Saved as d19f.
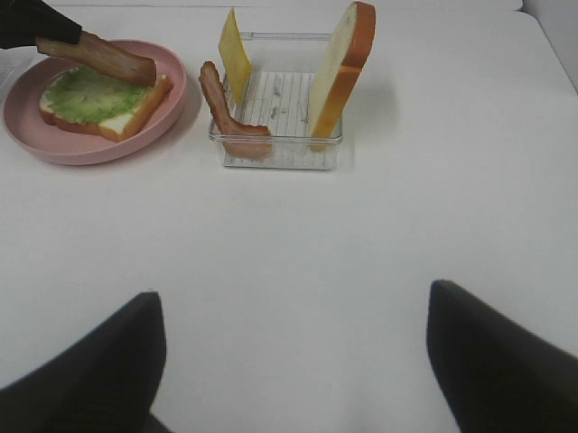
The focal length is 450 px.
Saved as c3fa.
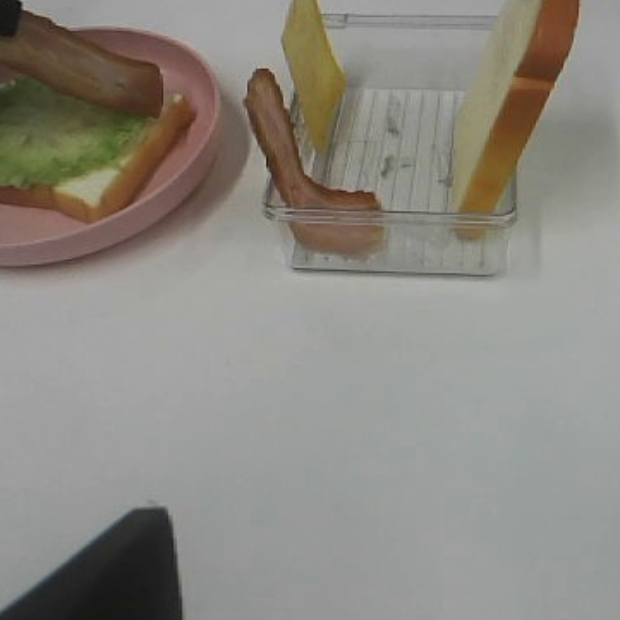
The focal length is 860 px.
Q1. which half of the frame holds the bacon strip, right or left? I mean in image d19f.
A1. left

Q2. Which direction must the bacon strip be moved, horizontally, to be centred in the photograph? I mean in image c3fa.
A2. right

